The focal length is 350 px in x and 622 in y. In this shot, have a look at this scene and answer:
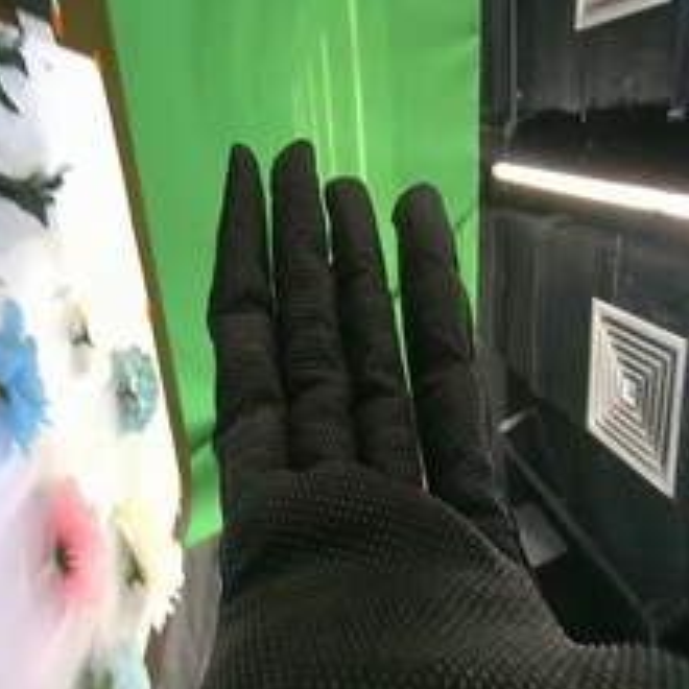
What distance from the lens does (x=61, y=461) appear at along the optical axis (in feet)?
0.797

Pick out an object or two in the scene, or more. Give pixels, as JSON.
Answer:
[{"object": "pink flower", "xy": [76, 543]}, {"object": "blue flower", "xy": [14, 377]}, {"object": "teal flower", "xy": [133, 389]}, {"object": "cream flower", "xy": [148, 565]}]

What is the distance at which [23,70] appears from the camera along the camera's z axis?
0.252 meters

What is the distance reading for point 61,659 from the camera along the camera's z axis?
0.220 m

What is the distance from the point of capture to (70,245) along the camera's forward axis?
0.927ft

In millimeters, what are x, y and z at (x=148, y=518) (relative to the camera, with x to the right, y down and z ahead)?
(-196, 98, 351)

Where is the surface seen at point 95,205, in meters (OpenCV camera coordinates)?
(-0.234, -0.074, 0.329)

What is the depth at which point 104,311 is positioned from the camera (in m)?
0.324

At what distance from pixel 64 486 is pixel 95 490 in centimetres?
3.7

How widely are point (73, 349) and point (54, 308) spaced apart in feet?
0.077

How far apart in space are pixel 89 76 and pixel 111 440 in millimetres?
206

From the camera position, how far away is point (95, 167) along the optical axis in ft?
1.109

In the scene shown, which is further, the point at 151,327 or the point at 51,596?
the point at 151,327

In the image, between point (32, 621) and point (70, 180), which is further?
point (70, 180)

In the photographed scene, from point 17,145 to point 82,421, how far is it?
4.55 inches

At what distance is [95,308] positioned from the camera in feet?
1.009

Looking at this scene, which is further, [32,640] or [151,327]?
[151,327]

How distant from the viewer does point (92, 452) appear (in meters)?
0.280
